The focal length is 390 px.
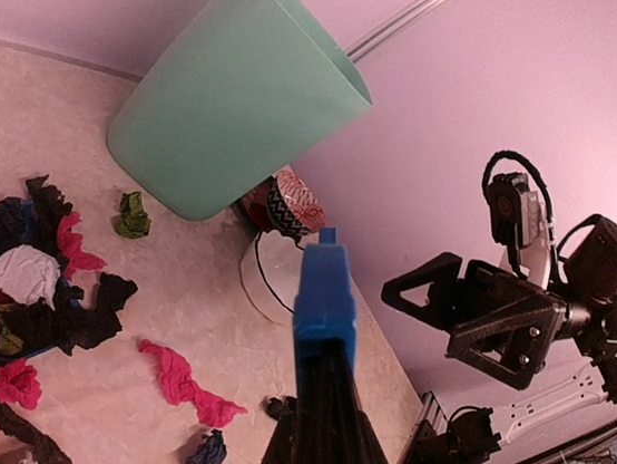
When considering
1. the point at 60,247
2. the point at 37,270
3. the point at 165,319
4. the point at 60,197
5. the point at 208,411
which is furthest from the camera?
the point at 165,319

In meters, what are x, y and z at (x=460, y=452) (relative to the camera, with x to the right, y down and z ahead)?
(0.240, 0.350, 0.527)

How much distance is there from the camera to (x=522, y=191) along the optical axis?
0.244 metres

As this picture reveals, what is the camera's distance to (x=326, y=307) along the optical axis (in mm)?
94

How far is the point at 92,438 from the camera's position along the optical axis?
23.9 cm

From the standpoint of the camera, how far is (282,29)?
31.4 cm

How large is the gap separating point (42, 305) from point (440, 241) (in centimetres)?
71.6

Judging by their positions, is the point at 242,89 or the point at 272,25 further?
the point at 242,89

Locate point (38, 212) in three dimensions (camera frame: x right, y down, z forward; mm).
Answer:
(-237, -17, 289)

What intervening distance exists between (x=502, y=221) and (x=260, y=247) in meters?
0.340

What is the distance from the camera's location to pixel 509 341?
0.809 ft

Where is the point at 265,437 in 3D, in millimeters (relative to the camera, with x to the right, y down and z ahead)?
(-47, 218, 379)

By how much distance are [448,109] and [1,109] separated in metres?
0.767

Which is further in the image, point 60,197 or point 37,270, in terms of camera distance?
point 60,197

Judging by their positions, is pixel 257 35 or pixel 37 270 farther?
pixel 257 35

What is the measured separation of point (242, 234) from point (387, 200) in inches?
15.00

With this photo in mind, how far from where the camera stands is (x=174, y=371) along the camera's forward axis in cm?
32.9

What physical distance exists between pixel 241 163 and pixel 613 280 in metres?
0.374

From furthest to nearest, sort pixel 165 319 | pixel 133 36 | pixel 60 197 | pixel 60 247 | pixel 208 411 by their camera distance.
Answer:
pixel 133 36
pixel 165 319
pixel 208 411
pixel 60 197
pixel 60 247

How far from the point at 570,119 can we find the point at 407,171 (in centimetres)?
36.6

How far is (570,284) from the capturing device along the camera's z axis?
0.912 ft

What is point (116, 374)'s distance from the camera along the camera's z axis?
0.290 m

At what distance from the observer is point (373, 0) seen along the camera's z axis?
2.266ft
